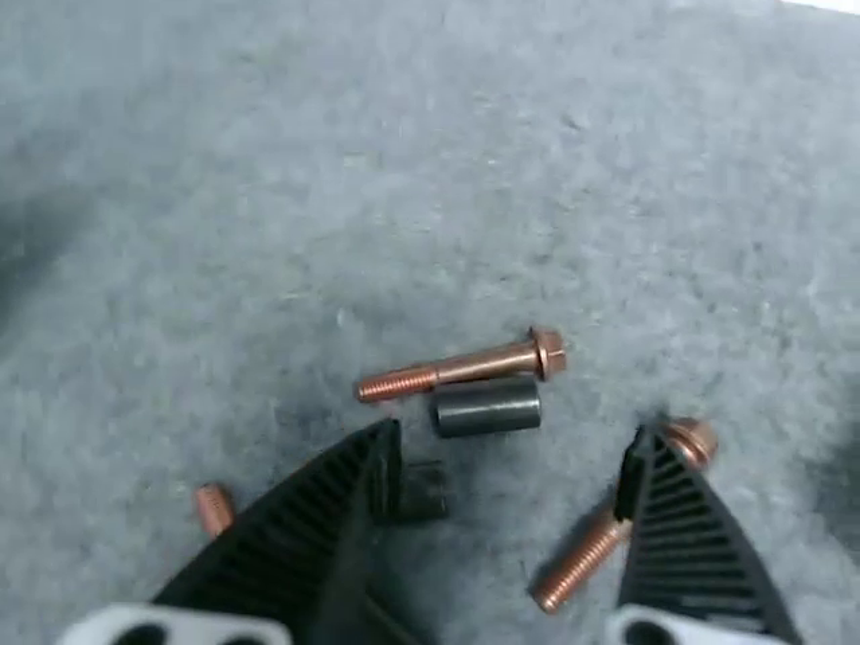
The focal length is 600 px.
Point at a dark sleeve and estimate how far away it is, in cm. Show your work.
Pixel: (487, 407)
Endpoints: (432, 414), (539, 400)
Size in pixels = sqrt((539 - 432)**2 + (414 - 400)**2) = 108 px
Real size ~ 3.5 cm
Depth = focal length * real size / size in pixels = 600 * 3.5 / 108 = 19.4 cm
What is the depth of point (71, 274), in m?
0.250
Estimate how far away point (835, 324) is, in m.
0.222
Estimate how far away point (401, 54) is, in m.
0.341
